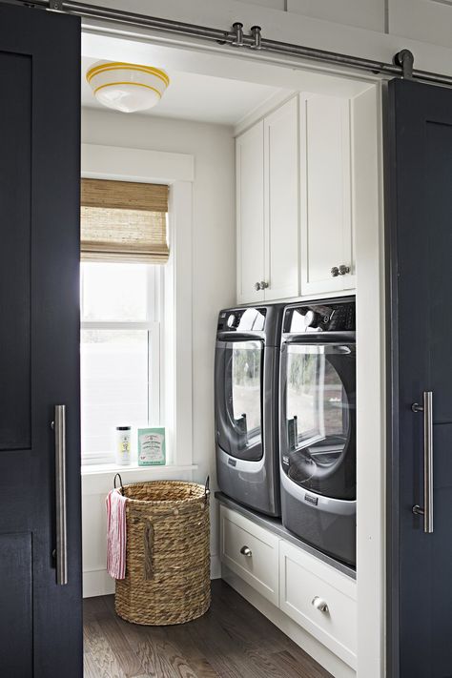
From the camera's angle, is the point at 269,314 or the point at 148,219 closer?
the point at 269,314

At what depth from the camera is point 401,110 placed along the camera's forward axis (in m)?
1.93

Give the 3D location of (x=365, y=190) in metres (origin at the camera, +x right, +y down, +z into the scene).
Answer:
(0.43, -0.46, 2.03)

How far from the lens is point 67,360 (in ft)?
5.10

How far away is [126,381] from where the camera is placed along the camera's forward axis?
3.70 meters

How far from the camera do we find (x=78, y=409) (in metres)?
1.55

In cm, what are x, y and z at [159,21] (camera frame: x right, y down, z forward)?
(-17, -80, 166)

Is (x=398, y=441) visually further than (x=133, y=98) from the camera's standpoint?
No

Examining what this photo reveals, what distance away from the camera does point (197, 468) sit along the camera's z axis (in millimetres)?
3639

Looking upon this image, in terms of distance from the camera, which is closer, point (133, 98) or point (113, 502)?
point (133, 98)

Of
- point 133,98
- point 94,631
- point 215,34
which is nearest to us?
point 215,34

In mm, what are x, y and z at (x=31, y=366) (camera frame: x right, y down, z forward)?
(-450, 64, 1524)

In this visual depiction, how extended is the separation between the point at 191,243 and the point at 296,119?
97 centimetres

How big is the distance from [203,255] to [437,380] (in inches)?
77.7

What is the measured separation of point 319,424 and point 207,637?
1.18 metres

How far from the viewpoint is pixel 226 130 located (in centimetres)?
374

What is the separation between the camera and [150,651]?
2838 mm

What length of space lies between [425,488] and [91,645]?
179cm

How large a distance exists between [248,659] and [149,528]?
2.36ft

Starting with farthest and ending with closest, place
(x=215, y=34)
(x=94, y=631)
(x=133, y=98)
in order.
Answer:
(x=94, y=631), (x=133, y=98), (x=215, y=34)

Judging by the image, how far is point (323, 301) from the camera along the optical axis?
257 centimetres

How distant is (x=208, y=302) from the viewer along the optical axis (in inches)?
145

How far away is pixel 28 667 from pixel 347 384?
1.38 meters
